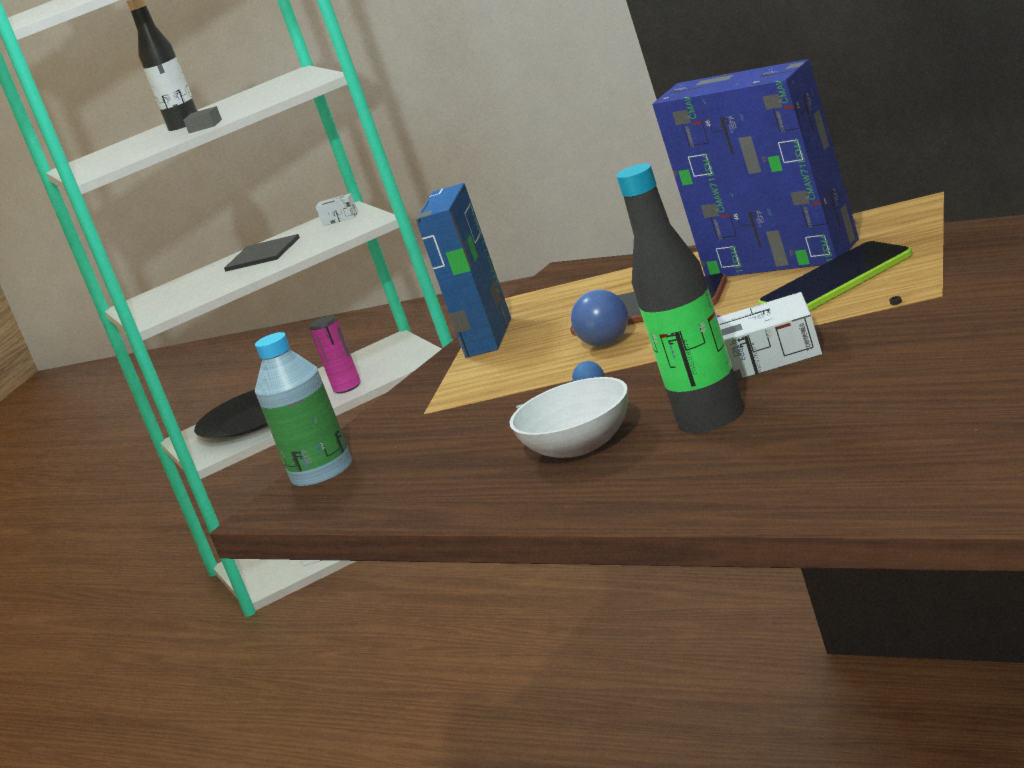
1. Estimate how far the spot at (188, 129) lies from the box at (757, 170) in the physical scene. Give it in cm.
162
2. Estimate how far the bottle at (678, 312) lies from the spot at (64, 738) in the physical scene. Give it in cm.
198
3. Estimate how far the spot at (25, 570) lies from the spot at (647, 312) in the physical scene. Give it in cm.
270
